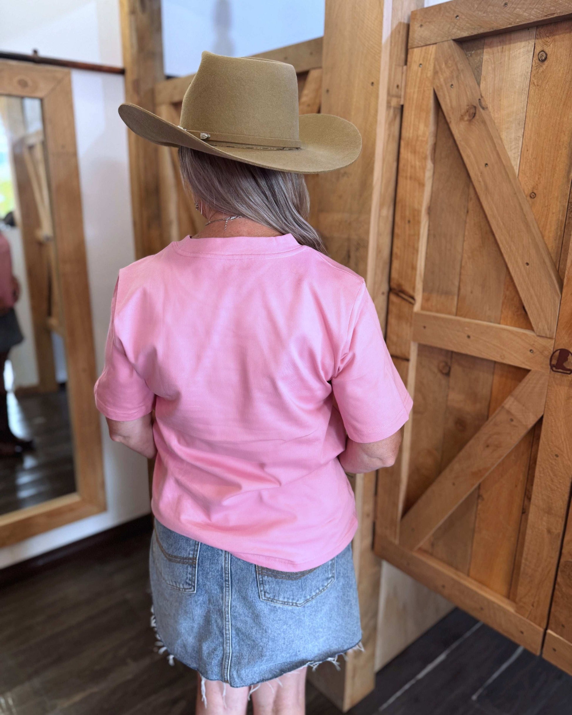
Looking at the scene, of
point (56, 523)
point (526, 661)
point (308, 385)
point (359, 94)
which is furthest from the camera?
point (56, 523)

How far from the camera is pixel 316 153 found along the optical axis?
1008 millimetres

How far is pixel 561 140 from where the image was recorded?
1086 mm

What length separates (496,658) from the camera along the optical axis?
1948 mm

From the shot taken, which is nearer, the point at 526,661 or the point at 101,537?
the point at 526,661

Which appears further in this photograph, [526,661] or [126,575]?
[126,575]

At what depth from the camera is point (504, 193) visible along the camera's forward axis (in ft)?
3.88

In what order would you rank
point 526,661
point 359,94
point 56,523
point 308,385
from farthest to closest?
1. point 56,523
2. point 526,661
3. point 359,94
4. point 308,385

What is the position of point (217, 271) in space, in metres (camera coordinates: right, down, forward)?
(-0.12, -0.15, 0.93)

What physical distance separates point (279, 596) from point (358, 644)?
472 millimetres

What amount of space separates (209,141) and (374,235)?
58 centimetres

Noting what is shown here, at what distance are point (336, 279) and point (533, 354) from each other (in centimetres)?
54

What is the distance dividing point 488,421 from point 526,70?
774 mm

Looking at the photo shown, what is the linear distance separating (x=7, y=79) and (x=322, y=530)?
1.83 meters

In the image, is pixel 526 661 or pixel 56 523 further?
pixel 56 523

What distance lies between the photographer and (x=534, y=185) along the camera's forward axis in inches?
45.3

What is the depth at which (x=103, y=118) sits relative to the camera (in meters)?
2.13

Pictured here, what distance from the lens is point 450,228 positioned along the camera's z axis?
4.34 feet

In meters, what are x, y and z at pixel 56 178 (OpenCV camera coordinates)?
(-0.88, -0.68, 2.06)

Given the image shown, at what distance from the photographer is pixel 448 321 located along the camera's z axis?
1347mm

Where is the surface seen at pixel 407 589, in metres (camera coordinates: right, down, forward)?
(0.43, 0.83, 1.92)

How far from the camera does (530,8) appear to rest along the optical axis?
41.5 inches

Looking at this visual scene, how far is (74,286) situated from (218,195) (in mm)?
1471
